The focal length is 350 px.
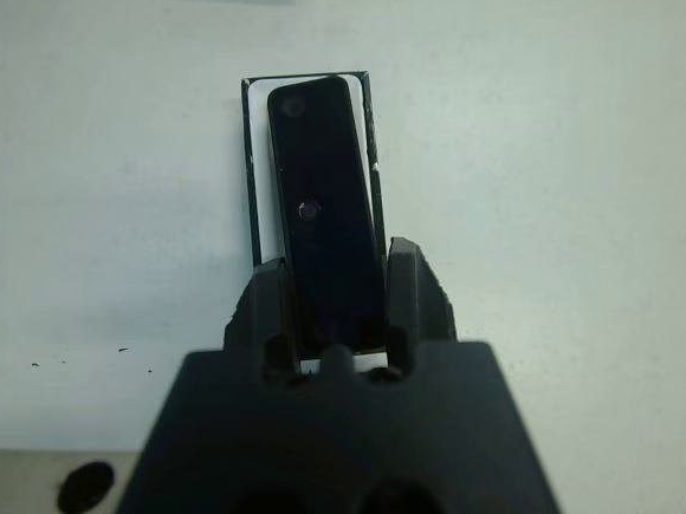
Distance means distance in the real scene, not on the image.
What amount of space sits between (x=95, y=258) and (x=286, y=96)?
0.10 meters

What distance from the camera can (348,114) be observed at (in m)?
0.12

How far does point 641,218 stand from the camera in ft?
0.51

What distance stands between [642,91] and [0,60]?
0.975ft

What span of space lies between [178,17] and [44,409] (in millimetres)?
179

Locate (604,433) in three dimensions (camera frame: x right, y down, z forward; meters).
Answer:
(0.112, 0.076, 0.145)

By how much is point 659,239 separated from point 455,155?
9.9cm

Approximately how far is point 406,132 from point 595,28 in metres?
0.11

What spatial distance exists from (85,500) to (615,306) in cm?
23.1

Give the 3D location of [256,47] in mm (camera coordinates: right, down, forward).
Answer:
(-39, -94, 162)

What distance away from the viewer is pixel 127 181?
0.15 m

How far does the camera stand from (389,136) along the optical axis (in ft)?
0.52

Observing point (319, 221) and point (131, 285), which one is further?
point (131, 285)

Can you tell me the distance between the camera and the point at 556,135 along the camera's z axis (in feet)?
0.53

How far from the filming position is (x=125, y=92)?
0.16m

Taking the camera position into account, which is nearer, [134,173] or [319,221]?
[319,221]

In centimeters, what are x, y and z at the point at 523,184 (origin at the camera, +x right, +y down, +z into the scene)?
(8.1, -3.2, 15.7)

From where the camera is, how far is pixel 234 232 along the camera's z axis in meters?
0.15

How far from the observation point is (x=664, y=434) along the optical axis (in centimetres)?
14.6

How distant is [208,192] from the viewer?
153 millimetres
